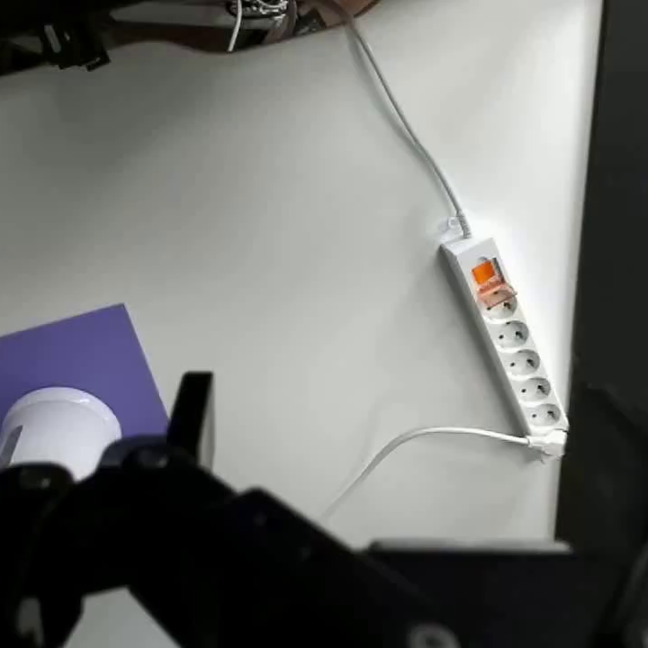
How broad is the white power strip in centimeters? Roughly is fine.
Answer:
About 5 centimetres
